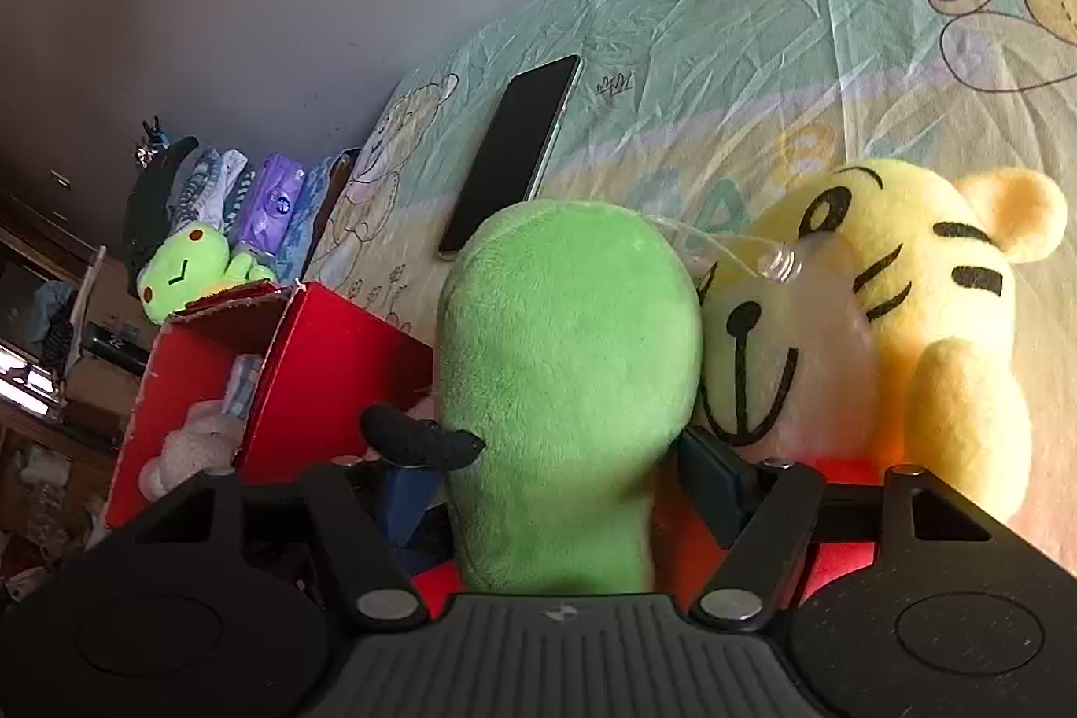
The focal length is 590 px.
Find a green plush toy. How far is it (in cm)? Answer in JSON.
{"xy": [570, 335], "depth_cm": 12.1}
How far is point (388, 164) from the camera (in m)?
0.552
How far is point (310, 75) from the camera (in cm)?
70.9
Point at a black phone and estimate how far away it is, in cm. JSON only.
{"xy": [509, 164], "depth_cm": 38.8}
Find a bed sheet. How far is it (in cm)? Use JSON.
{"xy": [859, 12], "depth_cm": 25.9}
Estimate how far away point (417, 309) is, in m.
0.390
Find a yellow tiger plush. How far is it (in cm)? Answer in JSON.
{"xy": [938, 246], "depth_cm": 11.7}
